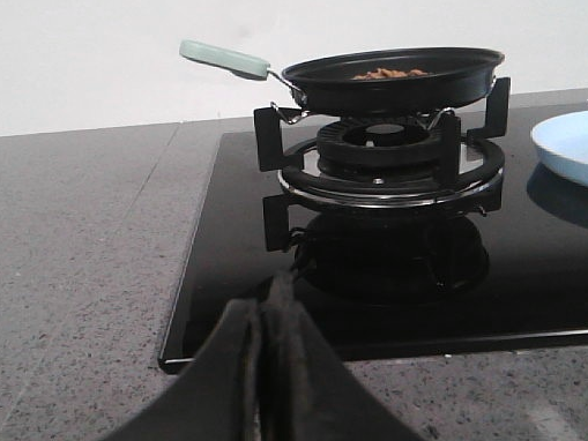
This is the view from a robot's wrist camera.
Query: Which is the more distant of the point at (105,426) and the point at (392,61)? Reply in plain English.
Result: Of the point at (105,426) and the point at (392,61), the more distant from the viewpoint is the point at (392,61).
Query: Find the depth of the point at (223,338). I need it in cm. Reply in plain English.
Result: The scene depth at the point at (223,338) is 9.9 centimeters.
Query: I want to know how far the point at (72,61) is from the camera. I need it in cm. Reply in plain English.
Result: Along the camera's viewing axis, the point at (72,61) is 67.9 centimeters out.
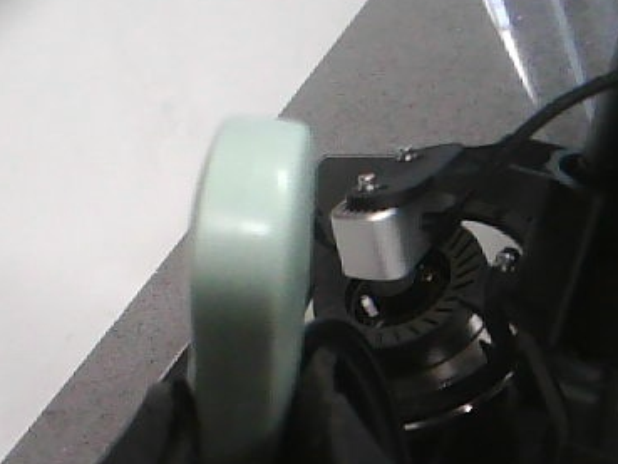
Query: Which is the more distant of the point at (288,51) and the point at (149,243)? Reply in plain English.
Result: Of the point at (288,51) and the point at (149,243), the more distant from the viewpoint is the point at (288,51).
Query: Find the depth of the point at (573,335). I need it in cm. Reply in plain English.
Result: The scene depth at the point at (573,335) is 25.5 centimeters.
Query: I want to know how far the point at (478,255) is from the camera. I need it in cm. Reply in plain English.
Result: Along the camera's viewing axis, the point at (478,255) is 49.4 centimeters out.
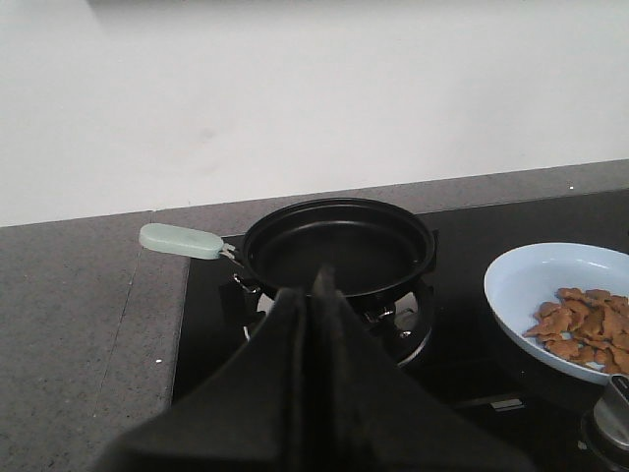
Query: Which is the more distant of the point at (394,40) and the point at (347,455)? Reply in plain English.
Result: Of the point at (394,40) and the point at (347,455), the more distant from the viewpoint is the point at (394,40).
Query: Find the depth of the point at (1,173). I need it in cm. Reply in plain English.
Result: The scene depth at the point at (1,173) is 61.7 centimeters.
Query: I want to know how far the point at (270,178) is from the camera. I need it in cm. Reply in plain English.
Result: Along the camera's viewing axis, the point at (270,178) is 68.2 centimeters out.
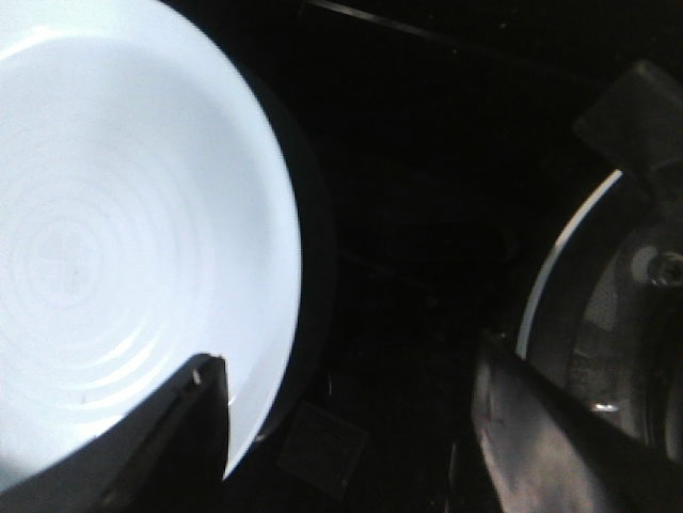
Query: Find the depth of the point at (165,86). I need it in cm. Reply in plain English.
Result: The scene depth at the point at (165,86) is 17.4 centimeters.
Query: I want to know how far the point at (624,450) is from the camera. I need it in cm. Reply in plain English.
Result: Along the camera's viewing axis, the point at (624,450) is 7.2 centimeters out.
